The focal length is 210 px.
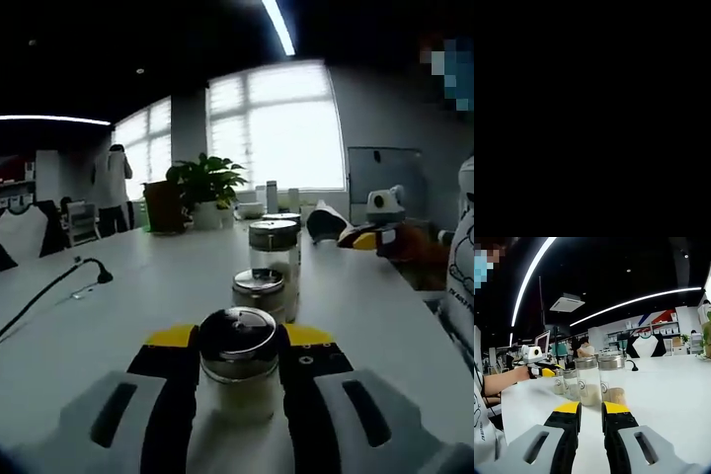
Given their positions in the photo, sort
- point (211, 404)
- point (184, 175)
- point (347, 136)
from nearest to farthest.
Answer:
point (211, 404)
point (184, 175)
point (347, 136)

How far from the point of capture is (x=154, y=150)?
312.2cm

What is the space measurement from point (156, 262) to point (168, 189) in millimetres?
548

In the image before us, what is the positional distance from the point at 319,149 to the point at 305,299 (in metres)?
2.363

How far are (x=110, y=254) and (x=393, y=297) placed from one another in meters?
0.786

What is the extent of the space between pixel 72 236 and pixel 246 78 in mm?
3197

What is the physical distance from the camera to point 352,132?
190.8cm

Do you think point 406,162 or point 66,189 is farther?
point 66,189

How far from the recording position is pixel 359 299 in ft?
0.868

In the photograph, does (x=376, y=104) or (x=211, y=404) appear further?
(x=376, y=104)

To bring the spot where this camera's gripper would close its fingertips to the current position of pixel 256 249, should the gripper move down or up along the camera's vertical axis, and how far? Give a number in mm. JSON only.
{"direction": "up", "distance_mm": 36}

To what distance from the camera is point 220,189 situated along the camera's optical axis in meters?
0.972

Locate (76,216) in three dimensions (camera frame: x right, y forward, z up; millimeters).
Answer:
(-2195, 2204, 268)

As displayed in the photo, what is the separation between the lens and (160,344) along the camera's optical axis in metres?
0.083

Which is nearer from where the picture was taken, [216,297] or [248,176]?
[216,297]

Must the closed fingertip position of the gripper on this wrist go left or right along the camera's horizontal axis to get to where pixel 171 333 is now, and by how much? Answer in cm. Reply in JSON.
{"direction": "left", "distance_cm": 3.3}

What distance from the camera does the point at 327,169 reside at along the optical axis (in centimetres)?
219.2

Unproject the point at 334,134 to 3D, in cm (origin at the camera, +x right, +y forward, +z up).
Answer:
(115.1, 204.8, 122.2)

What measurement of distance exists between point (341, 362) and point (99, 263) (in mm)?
459

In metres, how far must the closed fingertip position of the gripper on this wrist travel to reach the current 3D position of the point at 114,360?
0.166

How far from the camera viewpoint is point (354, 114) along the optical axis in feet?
6.045

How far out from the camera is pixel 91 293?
1.080 ft

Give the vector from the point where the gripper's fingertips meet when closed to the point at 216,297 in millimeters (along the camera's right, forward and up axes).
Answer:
(-33, 204, -49)

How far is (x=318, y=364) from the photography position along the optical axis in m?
0.064

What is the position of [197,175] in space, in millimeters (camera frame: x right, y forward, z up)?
(-184, 936, 290)

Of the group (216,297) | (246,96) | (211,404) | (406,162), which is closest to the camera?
(211,404)

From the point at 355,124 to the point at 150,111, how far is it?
3.298 metres
